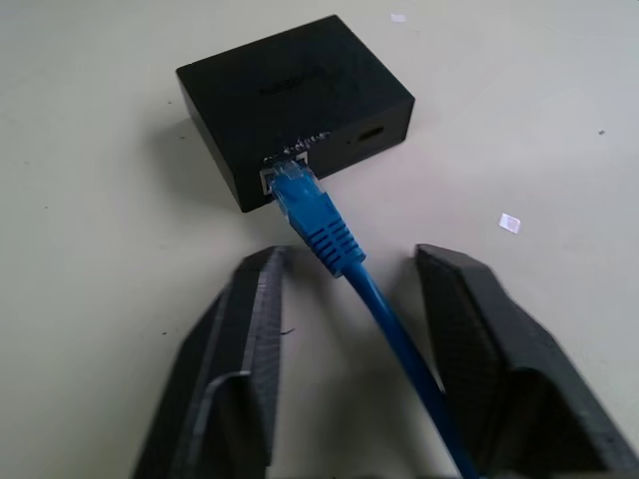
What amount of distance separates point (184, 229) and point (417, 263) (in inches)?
2.61

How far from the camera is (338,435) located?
0.085 m

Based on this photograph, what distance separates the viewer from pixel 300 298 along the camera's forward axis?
0.103 metres

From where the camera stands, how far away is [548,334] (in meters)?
0.064

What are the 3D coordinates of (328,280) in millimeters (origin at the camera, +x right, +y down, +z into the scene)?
(4, 11, 105)

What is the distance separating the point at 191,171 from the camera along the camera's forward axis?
12.4cm

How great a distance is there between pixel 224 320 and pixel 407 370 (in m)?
0.043

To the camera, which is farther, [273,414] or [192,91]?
[192,91]

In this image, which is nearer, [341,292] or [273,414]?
[273,414]

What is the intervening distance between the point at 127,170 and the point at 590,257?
0.140 metres

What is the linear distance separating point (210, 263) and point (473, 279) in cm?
6.8

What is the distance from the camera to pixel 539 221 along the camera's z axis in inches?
4.48

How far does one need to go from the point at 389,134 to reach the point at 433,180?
0.020m

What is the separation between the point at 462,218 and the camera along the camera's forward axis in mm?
115

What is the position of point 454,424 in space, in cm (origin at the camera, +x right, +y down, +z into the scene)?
(2.7, 3.6, 7.5)

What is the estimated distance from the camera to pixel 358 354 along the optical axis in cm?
9.5

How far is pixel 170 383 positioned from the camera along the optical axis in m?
0.063

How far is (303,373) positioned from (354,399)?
0.044ft

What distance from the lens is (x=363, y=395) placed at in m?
0.089

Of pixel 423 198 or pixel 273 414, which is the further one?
pixel 423 198

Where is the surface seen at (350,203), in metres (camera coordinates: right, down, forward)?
(0.011, -0.011, 0.118)
